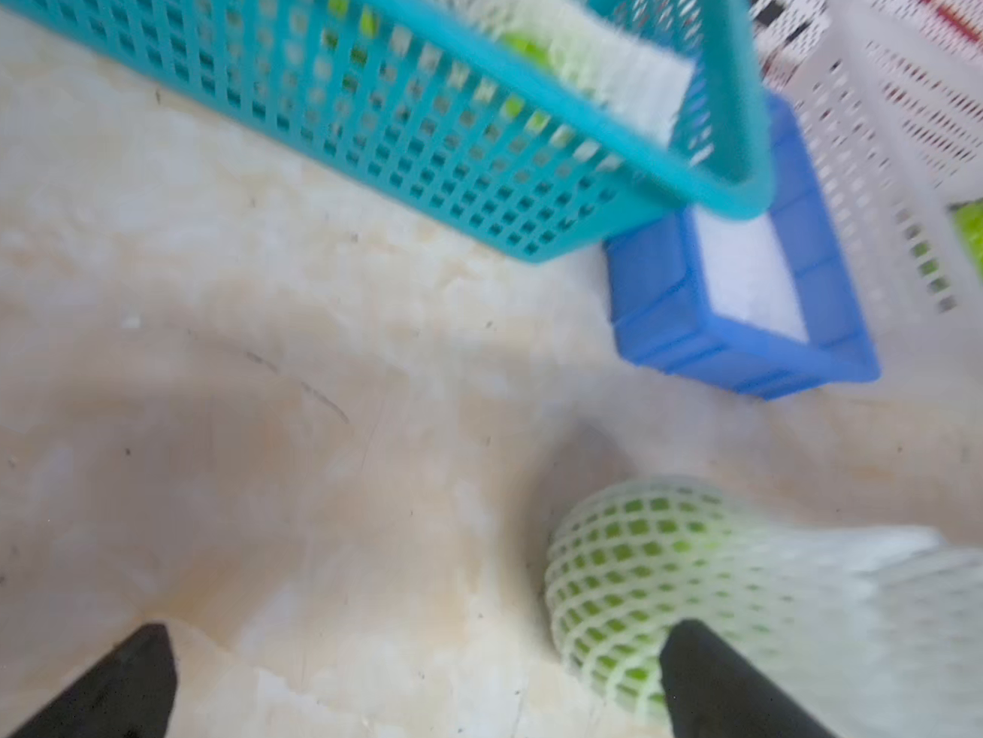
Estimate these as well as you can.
Give the distance from the end effector fingertips to the netted fruit at [663, 583]. Report lengths in cm. -> About 10.4 centimetres
